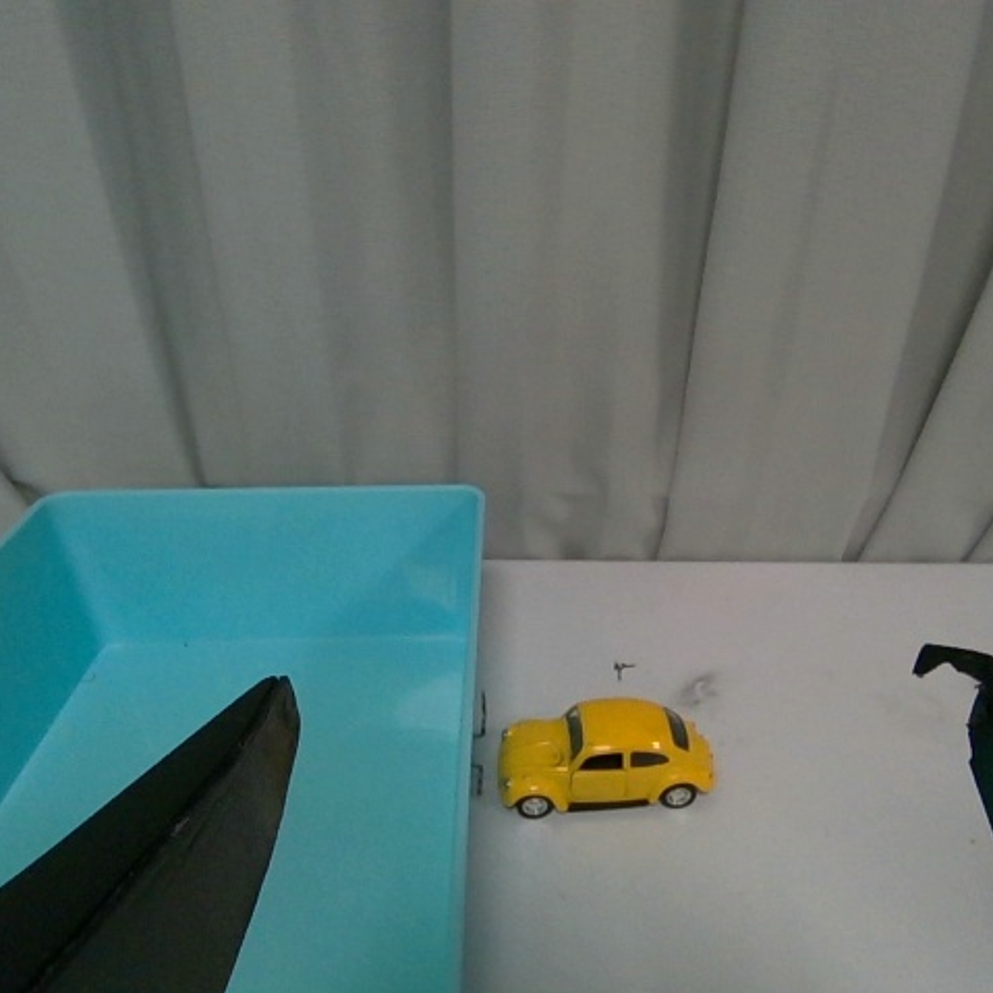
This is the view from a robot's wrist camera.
Input: Okay, and how long is the toy at [618, 751], in m? Tell me briefly.
Output: 0.100 metres, roughly.
Input: What's the grasp width for the toy at [618, 751], in m? Tell me briefly.
Output: My estimate is 0.049 metres.
Input: Looking at this photo, is the toy at [618, 751] or the turquoise bin farther from where the picture was taken? Tell me briefly.
Output: the turquoise bin
